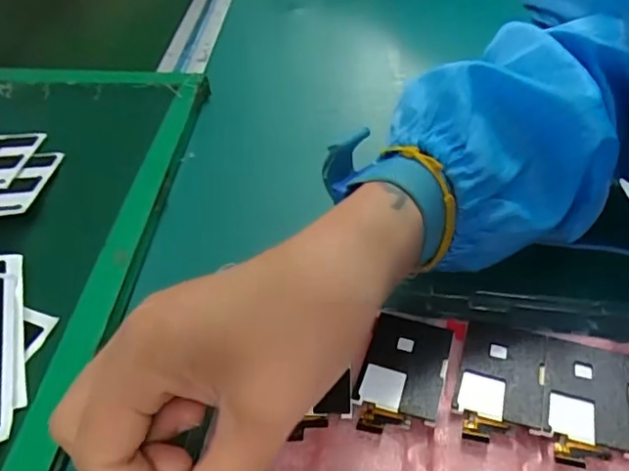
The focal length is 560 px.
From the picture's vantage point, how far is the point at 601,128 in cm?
22.5

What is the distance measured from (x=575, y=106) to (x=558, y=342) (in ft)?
0.337

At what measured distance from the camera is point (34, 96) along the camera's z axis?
427 mm

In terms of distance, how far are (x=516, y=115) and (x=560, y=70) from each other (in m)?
0.035

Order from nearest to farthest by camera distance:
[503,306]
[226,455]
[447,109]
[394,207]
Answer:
[226,455]
[394,207]
[447,109]
[503,306]

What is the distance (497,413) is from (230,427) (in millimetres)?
113

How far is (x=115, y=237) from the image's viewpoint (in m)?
0.311

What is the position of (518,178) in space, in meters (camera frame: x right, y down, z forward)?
(0.085, -0.024, 0.230)

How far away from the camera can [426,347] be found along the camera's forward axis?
249 millimetres

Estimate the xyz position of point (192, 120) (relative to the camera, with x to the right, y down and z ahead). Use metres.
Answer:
(-0.088, -0.083, 0.410)

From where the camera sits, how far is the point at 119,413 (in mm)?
176

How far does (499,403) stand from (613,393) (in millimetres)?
48

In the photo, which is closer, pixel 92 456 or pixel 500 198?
pixel 92 456

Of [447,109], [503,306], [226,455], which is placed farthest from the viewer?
[503,306]

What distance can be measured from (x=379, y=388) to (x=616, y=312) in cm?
12.6

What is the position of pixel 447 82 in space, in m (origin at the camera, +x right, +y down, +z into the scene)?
(0.056, -0.065, 0.236)

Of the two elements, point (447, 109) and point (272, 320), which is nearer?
point (272, 320)

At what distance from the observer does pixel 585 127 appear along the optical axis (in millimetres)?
225

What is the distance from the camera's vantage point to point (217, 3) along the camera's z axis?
0.586m

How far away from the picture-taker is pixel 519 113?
0.763 feet

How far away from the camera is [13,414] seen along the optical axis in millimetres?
233

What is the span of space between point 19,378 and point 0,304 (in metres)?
0.036

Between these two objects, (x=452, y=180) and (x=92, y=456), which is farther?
(x=452, y=180)
